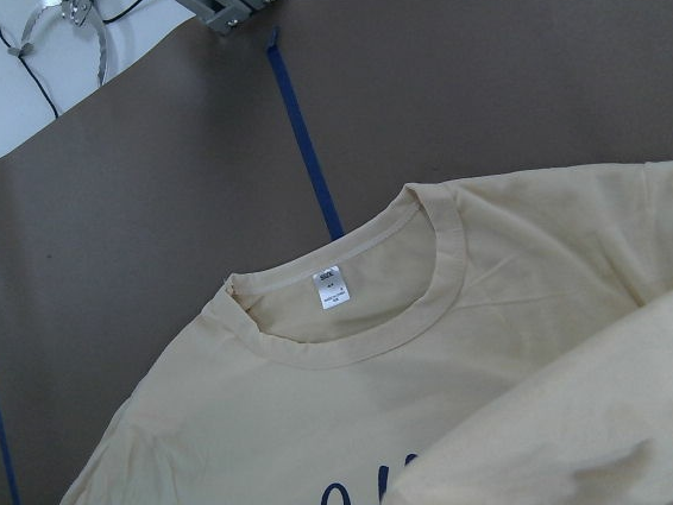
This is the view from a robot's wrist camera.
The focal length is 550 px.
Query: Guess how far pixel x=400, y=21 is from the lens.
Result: The camera is 36.7cm from pixel x=400, y=21.
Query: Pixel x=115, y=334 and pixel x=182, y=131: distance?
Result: About 18.1cm.
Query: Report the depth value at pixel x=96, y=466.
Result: That's 46.2cm.
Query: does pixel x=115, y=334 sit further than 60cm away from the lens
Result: nope
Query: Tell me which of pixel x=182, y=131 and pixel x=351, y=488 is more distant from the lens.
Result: Pixel x=182, y=131 sits farther back.
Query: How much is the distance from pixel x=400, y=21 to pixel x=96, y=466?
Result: 42.6cm or so.
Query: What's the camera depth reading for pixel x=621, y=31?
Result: The depth is 31.1cm.
